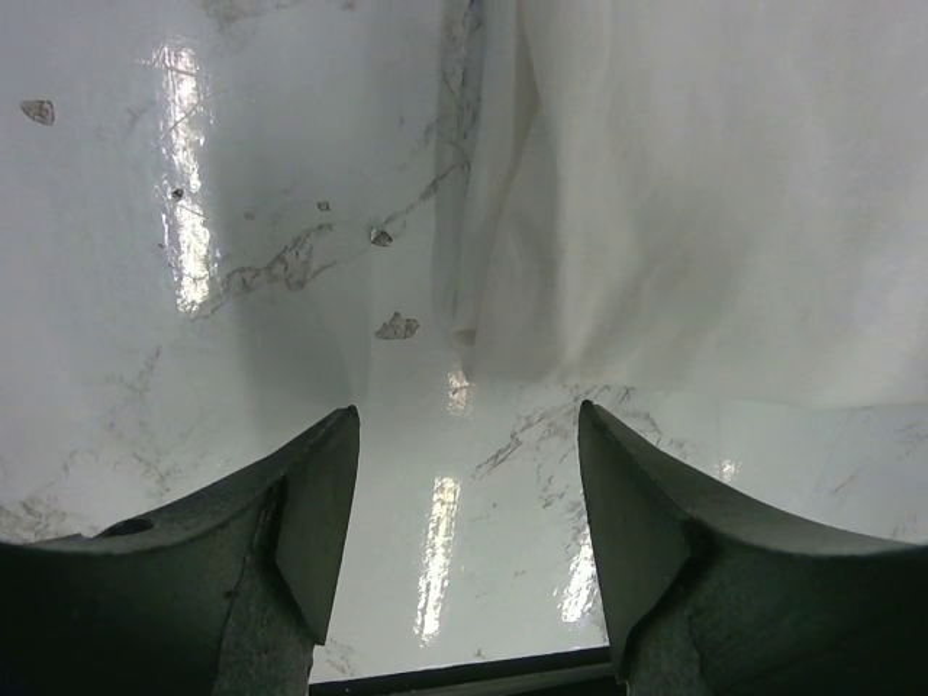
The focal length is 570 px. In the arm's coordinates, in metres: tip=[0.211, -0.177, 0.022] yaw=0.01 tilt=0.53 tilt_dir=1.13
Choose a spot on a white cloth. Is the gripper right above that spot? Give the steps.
White cloth: at (698, 209)
Going straight down, the gripper lands at: (454, 397)
Gap right in the picture: about 0.060 m
Gap up in the picture: about 0.052 m
Picture right, in the arm's axes = (cos(yaw), sin(yaw)) = (cos(0.01), sin(0.01)) = (1.000, 0.010)
Picture up, in the arm's axes = (-sin(yaw), cos(yaw)) = (-0.010, 1.000)
Move = gap right * picture right + gap up * picture up = 0.060 * (1.000, 0.010) + 0.052 * (-0.010, 1.000) = (0.059, 0.053) m
Goal = tip + move = (0.211, -0.177) + (0.059, 0.053) = (0.270, -0.124) m
Distance to move = sqrt(0.059^2 + 0.053^2) = 0.079 m
Lined up (within 0.02 m)? 0.079 >= 0.02, so no
